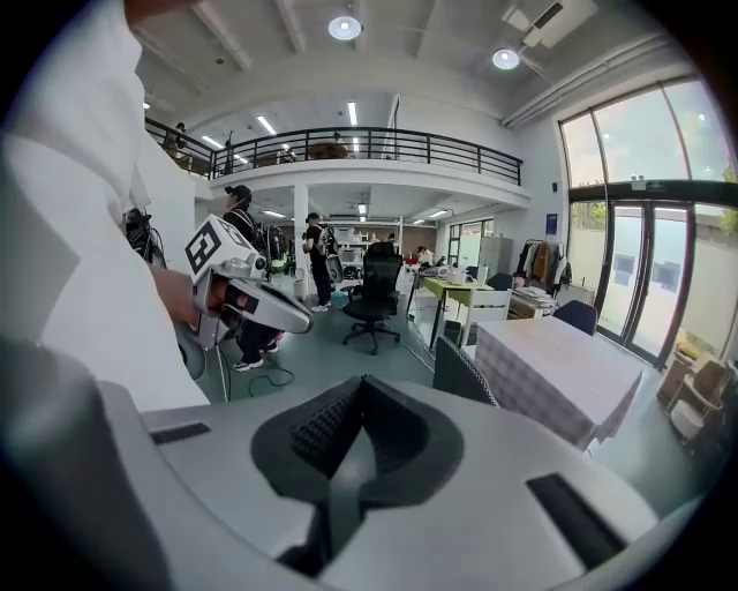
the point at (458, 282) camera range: 1.7 m
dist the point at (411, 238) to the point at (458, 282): 4.3 m
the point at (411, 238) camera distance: 5.6 m
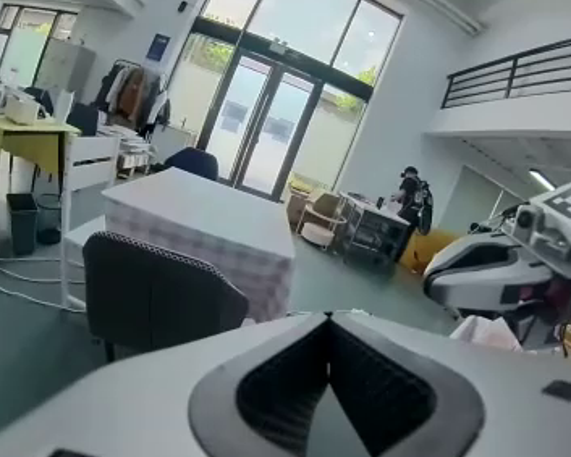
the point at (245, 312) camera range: 0.6 m
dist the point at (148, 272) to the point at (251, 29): 4.7 m
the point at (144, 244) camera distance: 0.5 m
